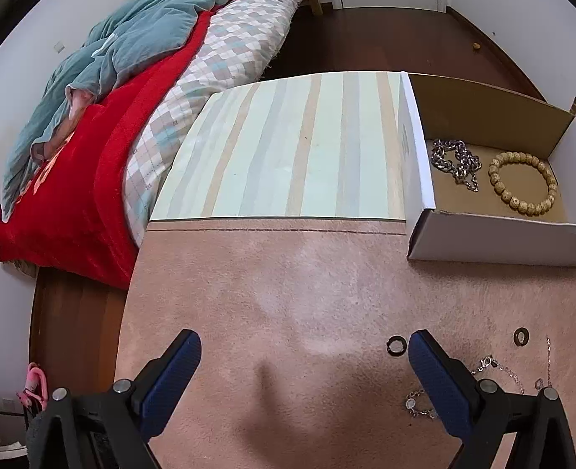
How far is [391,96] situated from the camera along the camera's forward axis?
236mm

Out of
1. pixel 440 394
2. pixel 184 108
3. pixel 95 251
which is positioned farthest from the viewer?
pixel 95 251

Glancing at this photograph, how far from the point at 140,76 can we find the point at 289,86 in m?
0.317

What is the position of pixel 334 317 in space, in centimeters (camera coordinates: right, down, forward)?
(3.1, 5.5, 16.4)

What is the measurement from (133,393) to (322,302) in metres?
0.133

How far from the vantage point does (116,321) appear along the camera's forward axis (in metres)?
0.772

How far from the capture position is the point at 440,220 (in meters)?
0.107

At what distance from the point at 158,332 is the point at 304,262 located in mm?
144

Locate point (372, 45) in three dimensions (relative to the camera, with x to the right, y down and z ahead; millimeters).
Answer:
(435, -1052, 1076)

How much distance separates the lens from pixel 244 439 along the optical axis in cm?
14.1

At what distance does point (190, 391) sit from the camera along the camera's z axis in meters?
0.167

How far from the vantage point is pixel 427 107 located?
16.8 cm

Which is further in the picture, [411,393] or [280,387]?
[280,387]

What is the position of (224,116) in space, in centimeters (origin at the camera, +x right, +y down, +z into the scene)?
(-8.0, -14.8, 29.2)

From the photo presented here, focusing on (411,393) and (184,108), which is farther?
(184,108)

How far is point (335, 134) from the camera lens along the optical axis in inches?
9.06

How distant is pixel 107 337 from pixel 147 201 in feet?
2.815

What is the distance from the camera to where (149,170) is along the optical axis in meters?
0.262

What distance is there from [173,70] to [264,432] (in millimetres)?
486

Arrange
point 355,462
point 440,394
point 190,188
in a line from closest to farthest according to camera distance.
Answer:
point 440,394 → point 355,462 → point 190,188

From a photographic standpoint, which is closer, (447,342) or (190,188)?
(447,342)

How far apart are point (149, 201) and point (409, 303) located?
0.904ft

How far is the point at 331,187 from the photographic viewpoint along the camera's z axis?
0.206 m
